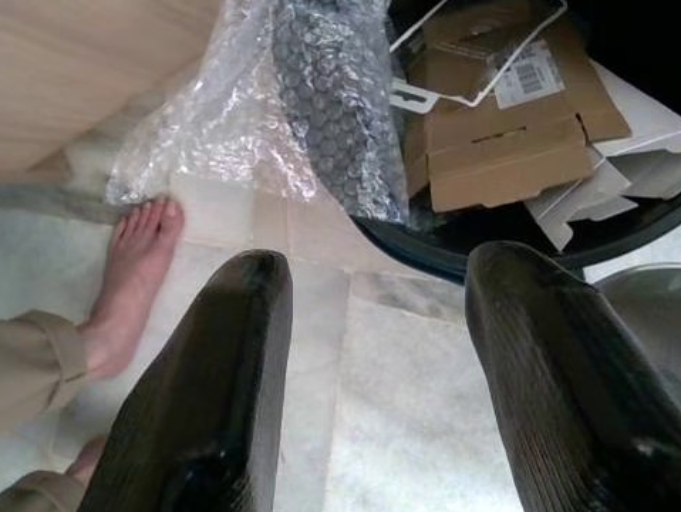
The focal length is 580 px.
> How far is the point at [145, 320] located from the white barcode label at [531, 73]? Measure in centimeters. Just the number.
53.0
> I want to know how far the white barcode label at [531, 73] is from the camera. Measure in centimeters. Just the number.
45.2
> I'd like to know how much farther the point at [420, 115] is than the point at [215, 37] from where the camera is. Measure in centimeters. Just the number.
13.3
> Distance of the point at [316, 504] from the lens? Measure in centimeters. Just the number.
70.0
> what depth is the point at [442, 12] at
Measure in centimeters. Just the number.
53.4
